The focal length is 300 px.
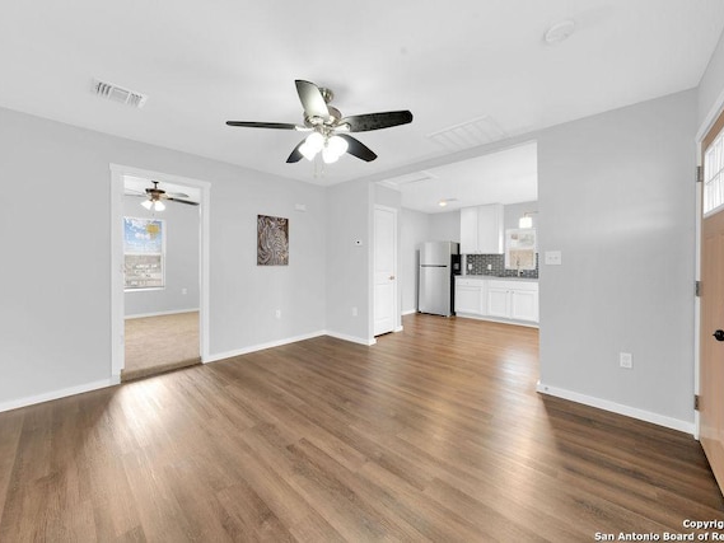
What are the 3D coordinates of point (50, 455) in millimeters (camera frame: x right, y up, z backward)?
(-1985, -1176, -1896)

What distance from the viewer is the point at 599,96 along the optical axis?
231cm

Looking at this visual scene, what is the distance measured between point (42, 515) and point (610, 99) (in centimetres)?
438

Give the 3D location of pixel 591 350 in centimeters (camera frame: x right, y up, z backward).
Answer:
(197, -68, -260)

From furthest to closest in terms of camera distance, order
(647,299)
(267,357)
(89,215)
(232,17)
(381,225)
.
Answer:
(381,225), (267,357), (89,215), (647,299), (232,17)

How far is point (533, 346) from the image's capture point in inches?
173

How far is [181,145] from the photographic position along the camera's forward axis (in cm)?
333

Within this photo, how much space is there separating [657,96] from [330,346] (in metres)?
4.21

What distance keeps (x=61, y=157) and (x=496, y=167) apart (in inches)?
189

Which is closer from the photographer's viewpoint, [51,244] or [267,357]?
[51,244]

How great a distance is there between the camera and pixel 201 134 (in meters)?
3.03

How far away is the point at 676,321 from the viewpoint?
7.36ft

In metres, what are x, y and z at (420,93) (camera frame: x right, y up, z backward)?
(0.44, 1.35, -2.29)

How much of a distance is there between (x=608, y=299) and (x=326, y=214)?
3.92 metres

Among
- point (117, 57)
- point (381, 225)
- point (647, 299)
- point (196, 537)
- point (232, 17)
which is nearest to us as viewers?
point (196, 537)

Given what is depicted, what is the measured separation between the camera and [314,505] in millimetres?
1516

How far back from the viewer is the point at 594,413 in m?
2.46

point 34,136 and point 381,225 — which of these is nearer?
point 34,136

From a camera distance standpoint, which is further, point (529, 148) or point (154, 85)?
point (529, 148)

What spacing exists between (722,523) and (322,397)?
243cm

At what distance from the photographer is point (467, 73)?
2.05 m

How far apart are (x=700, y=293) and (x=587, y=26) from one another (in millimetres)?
1889

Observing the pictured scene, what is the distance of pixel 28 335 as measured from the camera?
2.60 metres
